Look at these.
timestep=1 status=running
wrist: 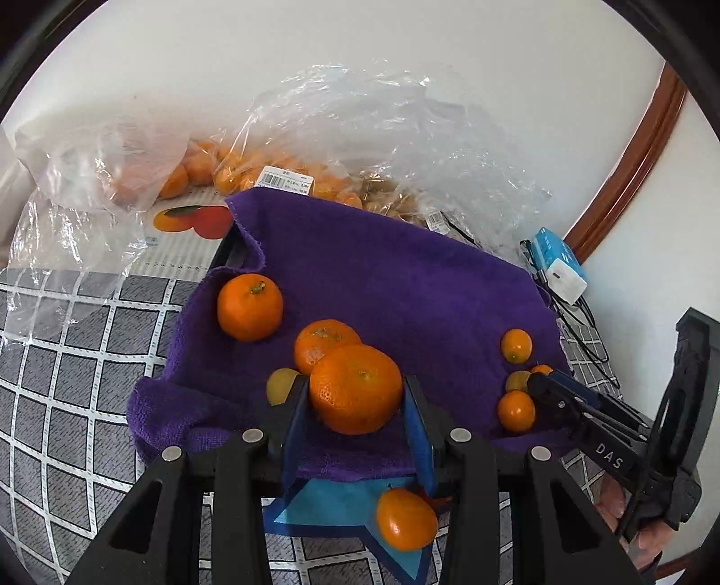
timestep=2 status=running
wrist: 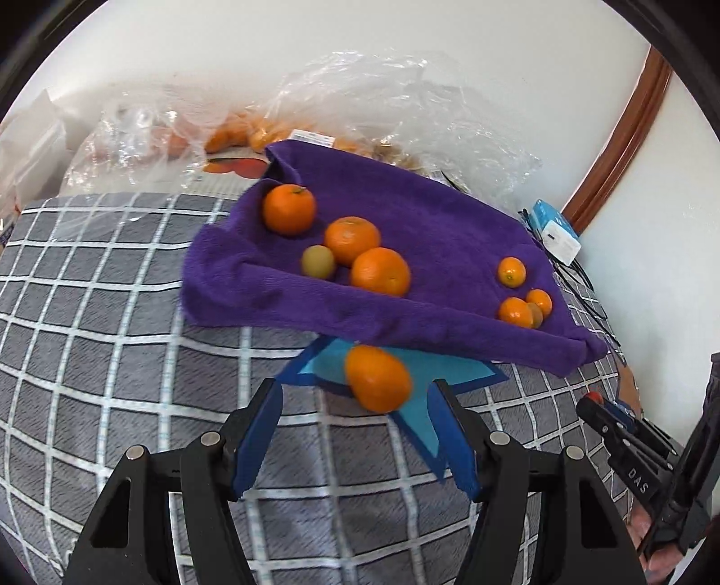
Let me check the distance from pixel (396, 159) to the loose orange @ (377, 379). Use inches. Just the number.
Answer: 11.7
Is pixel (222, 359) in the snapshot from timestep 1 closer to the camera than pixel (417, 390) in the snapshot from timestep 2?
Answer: yes
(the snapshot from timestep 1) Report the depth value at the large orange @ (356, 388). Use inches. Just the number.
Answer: 4.0
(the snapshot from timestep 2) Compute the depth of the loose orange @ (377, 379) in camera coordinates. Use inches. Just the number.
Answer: 5.4
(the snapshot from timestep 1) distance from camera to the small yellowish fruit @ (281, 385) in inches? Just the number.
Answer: 5.4
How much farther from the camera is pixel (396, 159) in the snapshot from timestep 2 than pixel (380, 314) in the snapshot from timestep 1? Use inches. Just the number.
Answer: 4.0
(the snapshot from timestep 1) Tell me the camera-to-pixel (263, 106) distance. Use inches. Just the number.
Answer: 8.8
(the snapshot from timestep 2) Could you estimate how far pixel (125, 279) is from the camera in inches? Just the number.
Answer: 5.5
